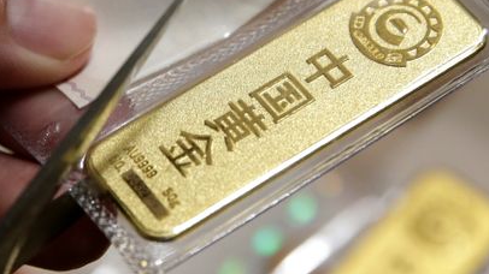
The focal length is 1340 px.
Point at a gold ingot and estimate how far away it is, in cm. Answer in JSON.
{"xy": [282, 101], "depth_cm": 15.3}
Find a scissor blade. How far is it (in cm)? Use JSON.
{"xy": [119, 82], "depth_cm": 14.8}
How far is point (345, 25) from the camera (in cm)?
15.5
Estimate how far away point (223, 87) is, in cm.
15.5
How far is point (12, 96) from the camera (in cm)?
16.7
